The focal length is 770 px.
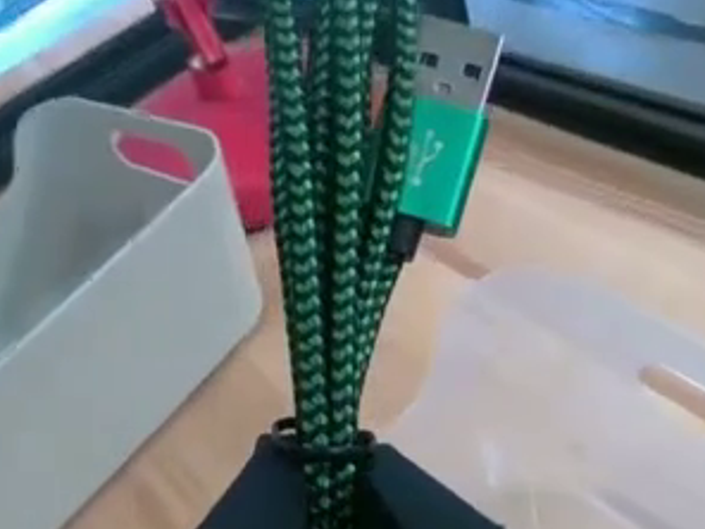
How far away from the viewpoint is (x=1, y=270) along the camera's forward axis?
36.0cm

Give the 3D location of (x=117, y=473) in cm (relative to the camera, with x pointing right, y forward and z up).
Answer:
(-9.1, 28.7, -8.1)

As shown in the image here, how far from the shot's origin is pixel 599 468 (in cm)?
24.5

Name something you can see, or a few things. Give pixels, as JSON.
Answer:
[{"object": "green cable", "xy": [322, 184]}]

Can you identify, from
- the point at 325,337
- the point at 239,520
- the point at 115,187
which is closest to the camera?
the point at 239,520

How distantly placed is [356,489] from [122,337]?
0.194 meters

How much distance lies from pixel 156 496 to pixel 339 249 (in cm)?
21.3

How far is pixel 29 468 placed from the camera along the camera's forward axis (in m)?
0.252

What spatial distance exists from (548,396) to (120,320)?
14.9 cm

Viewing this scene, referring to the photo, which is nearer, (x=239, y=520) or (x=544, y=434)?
(x=239, y=520)

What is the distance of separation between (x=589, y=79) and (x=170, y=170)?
0.197 metres

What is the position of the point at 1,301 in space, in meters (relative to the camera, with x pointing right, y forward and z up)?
(-0.172, 0.361, -0.017)

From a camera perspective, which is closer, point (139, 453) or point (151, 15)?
point (139, 453)

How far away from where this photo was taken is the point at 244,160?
0.389 m

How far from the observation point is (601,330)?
286mm

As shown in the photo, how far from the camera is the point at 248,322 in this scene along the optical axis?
12.46 inches

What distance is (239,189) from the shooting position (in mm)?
372

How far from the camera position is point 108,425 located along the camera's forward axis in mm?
274
